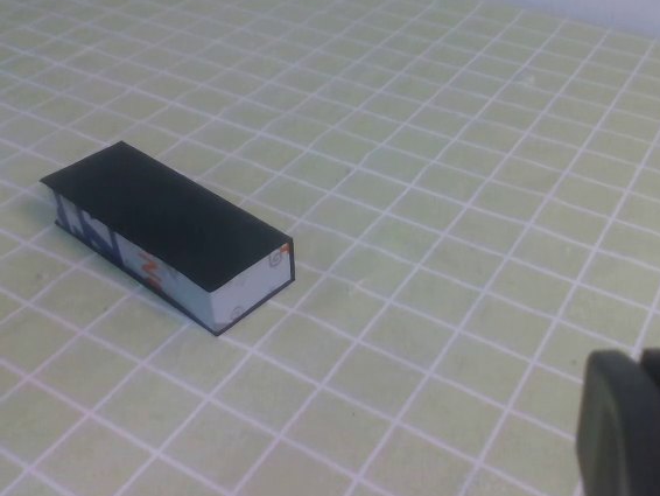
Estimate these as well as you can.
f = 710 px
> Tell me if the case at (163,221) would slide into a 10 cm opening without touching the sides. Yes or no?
Yes
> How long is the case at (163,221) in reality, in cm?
16.8
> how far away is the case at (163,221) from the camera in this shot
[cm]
45.3
